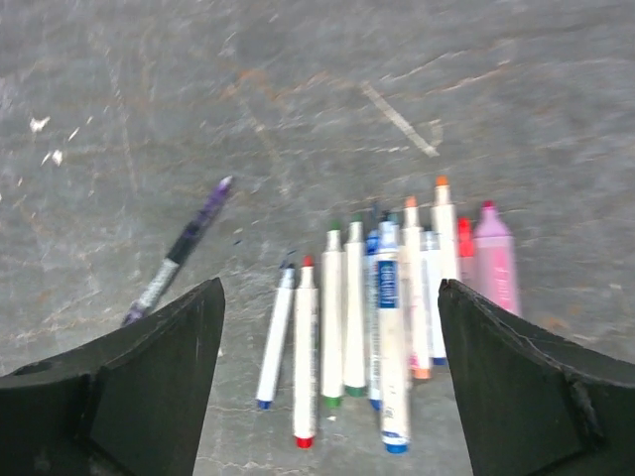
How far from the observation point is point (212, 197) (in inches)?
10.80

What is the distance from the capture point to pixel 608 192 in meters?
0.284

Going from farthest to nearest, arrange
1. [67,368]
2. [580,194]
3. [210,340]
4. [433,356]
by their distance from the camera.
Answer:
[580,194], [433,356], [210,340], [67,368]

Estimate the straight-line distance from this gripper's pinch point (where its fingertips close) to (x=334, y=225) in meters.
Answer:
0.128

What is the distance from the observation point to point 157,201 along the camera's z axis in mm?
273

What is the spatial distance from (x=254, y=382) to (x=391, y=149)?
0.171 metres

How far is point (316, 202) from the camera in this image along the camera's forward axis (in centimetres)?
27.6

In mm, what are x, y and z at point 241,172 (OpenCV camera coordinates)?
(-48, -42, 277)

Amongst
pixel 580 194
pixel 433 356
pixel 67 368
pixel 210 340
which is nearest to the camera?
pixel 67 368

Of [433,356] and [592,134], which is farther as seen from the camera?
[592,134]

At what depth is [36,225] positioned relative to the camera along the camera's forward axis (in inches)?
10.58

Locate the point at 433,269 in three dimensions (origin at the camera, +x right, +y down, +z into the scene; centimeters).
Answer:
(7.2, 2.0, 26.4)

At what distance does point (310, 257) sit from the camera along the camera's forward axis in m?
0.271

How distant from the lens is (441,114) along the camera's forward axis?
287 mm

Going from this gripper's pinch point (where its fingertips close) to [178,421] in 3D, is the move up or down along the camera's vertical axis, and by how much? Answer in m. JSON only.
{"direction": "down", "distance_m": 0.028}

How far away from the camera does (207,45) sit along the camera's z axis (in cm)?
28.9

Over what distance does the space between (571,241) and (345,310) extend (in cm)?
15.9

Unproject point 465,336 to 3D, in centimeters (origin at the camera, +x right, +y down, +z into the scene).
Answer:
(4.1, 2.7, 11.7)

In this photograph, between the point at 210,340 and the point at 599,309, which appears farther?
the point at 599,309

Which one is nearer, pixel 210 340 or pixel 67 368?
pixel 67 368

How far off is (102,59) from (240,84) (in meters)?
0.091

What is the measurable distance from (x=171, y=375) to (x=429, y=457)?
0.696 ft

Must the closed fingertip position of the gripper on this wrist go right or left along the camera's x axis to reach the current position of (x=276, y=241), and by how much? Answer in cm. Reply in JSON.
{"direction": "left", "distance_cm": 3.1}

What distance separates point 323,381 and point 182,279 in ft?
0.349

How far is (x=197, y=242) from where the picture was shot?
0.887 feet

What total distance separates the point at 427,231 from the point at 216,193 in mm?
137

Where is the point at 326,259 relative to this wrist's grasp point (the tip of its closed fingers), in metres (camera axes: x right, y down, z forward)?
(0.001, -0.004, 0.118)
